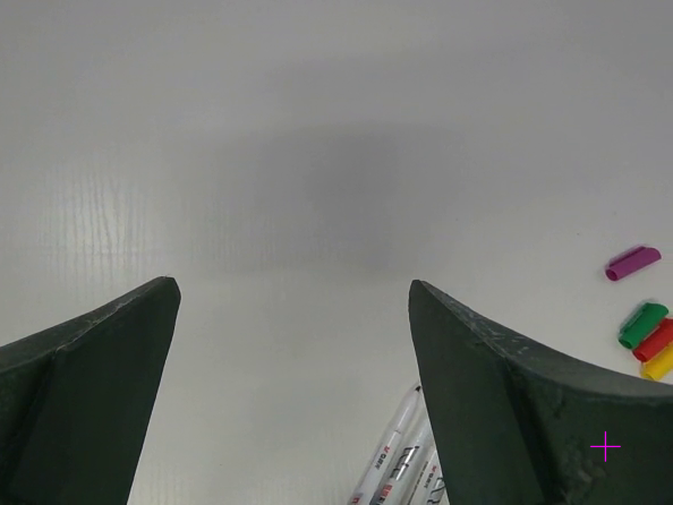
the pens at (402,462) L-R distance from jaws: right by 60 mm
